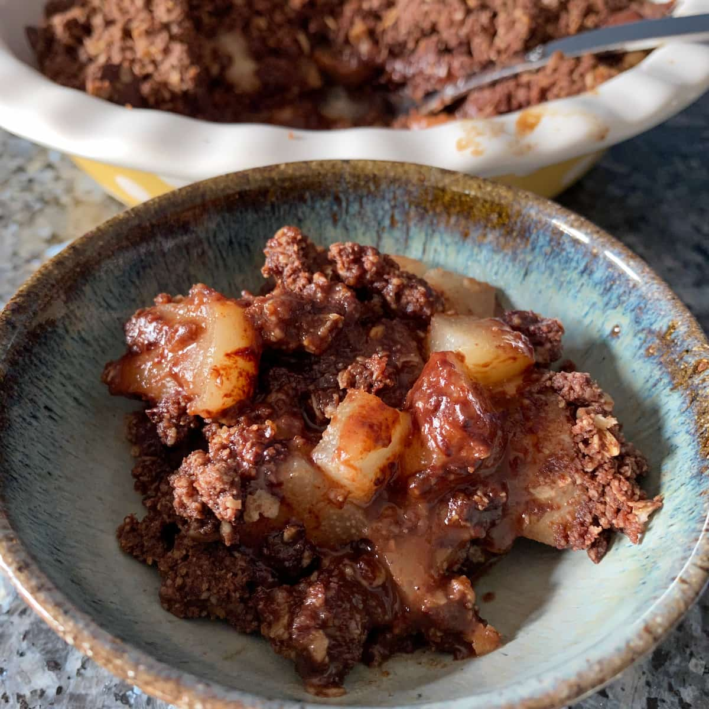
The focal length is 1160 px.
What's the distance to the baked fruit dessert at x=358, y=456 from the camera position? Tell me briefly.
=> It's about 22.9 centimetres away.
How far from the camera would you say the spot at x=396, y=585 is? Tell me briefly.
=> I'd say 23.2 centimetres.
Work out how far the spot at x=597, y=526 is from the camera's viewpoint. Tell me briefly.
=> I'd say 23.8 centimetres.
